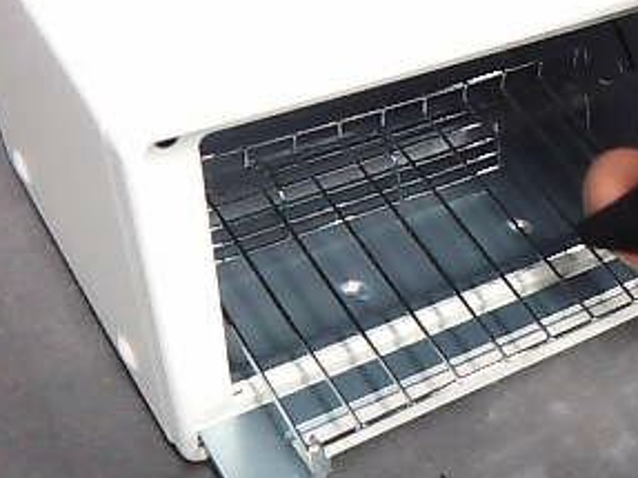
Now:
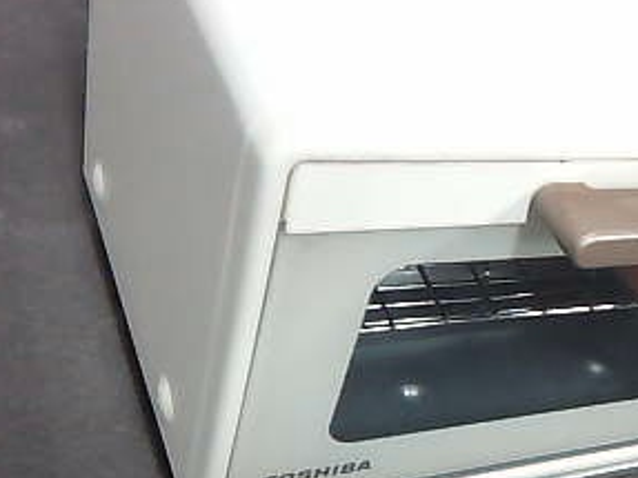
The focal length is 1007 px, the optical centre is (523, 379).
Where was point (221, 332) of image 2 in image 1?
[140, 292]
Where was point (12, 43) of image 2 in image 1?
out of view
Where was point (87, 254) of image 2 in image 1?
[36, 229]
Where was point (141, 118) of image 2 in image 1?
[30, 110]
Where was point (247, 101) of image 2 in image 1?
[92, 98]
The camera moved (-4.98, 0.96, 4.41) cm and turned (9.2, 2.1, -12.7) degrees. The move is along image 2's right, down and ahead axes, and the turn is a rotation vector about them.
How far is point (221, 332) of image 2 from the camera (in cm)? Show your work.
Match in image 1: (140, 292)
Lens distortion: small
Corrected for the turn = (140, 292) rotated by (-9.2, -2.1, 12.7) degrees = (111, 366)
Parallax in x = 111 - 221 = -110 px
Pixels from centre = 111 - 523 = -412 px
Depth = (focal length * move right - pixels from centre * move ahead) / parallax = (1007 * (-4.98) - (-412) * 4.41) / (-110) = (-5014.86 - (-1816.92)) / (-110) = -3197.94 / (-110) = 29.1 cm
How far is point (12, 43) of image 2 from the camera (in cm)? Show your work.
Match in image 1: out of view, so can't triangulate
Estimated depth ~ 55.6 cm
